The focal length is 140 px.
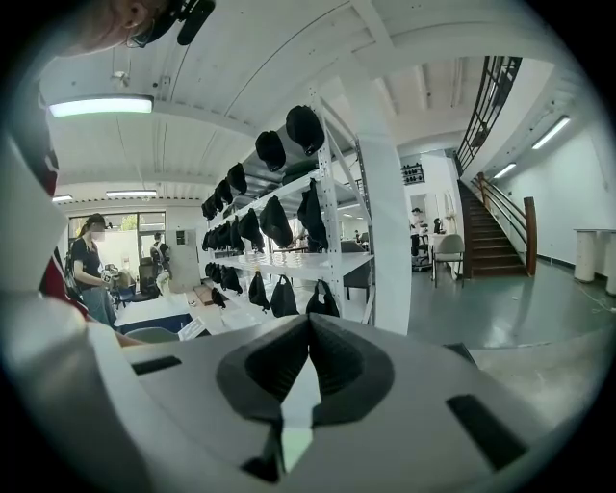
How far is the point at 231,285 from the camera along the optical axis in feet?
3.763

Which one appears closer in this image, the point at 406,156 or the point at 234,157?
the point at 234,157

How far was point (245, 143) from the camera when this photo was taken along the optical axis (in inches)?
74.85

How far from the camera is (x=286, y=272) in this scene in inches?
29.17

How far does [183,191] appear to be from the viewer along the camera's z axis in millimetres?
3241

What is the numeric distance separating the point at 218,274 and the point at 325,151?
1.597 meters

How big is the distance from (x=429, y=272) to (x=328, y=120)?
10.567ft

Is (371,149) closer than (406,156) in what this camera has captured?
Yes

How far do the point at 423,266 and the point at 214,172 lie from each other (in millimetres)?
5151

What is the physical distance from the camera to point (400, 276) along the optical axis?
2.552ft

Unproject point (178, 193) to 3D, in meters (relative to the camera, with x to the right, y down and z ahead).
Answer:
(-3.753, -1.492, 3.260)

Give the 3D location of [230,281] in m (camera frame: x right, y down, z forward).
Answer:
(-0.667, 0.323, 1.148)

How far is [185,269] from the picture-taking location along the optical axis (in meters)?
3.546

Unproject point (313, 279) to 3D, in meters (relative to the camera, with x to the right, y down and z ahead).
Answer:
(0.025, 0.156, 0.627)

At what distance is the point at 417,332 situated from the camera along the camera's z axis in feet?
3.391

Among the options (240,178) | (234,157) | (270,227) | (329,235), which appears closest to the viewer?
(329,235)

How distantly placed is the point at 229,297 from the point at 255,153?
1.333 meters

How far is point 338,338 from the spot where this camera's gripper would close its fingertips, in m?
0.041

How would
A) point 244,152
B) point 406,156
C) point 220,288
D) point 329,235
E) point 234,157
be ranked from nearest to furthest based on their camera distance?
point 329,235 < point 220,288 < point 244,152 < point 234,157 < point 406,156

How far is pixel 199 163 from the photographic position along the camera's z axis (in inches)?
89.49

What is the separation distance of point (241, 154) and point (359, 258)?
245.1 cm

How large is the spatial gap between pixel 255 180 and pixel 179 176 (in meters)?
2.629

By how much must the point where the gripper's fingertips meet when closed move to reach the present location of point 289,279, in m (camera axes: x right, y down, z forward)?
(-0.089, 0.131, 0.631)

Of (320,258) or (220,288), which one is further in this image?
(220,288)

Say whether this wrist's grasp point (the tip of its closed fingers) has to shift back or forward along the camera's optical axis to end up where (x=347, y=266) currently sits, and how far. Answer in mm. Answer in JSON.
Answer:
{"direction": "forward", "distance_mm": 527}

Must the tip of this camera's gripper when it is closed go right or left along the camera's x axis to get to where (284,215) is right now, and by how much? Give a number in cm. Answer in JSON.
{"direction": "left", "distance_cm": 10.8}

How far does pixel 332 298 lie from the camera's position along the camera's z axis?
54.6 centimetres
